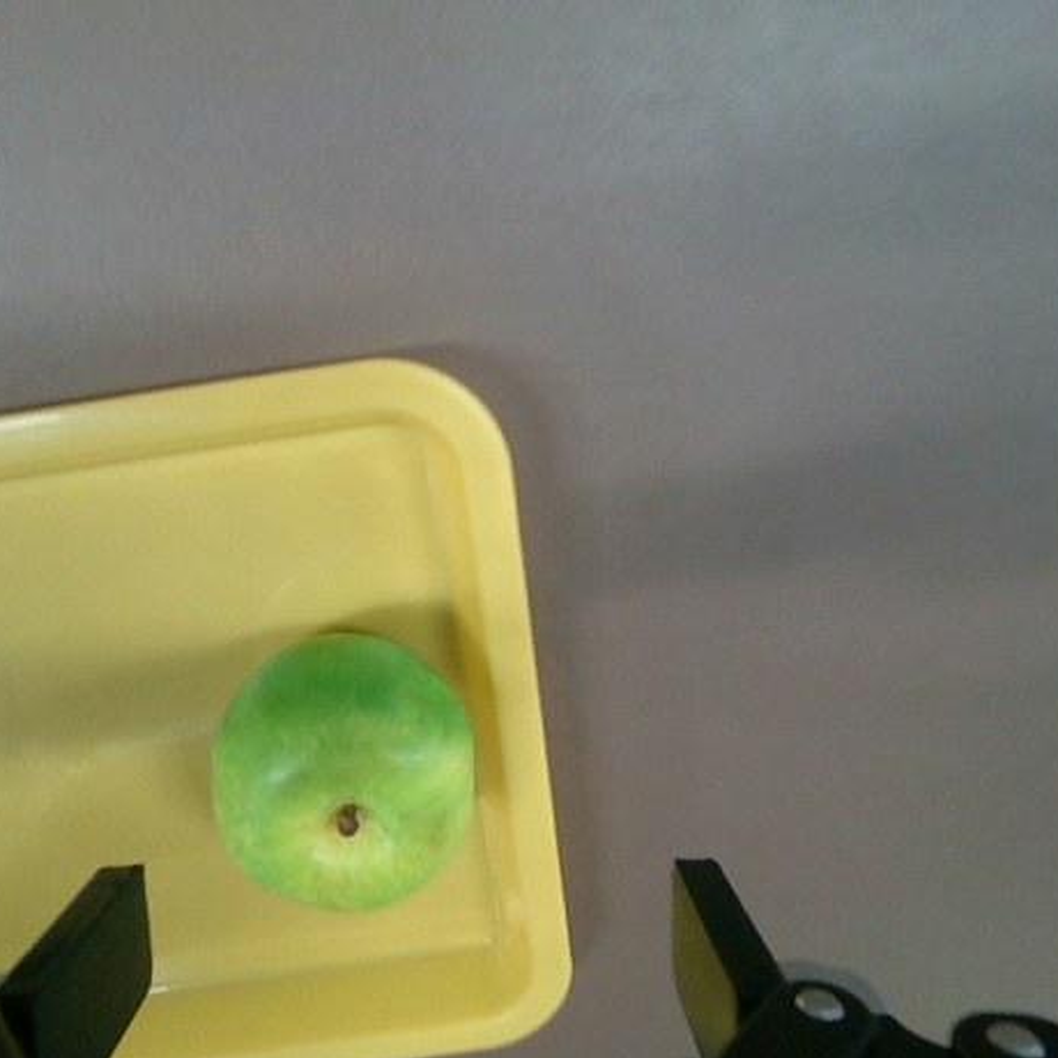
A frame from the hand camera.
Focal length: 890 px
(1) What's the minimum gripper opening that fits around the apple? Reply in plain English.
Solution: Looks like 3.1 inches.
(2) What depth would a depth sensor at the camera report for the tray? Reply in plain English.
Solution: The depth is 11.3 inches.
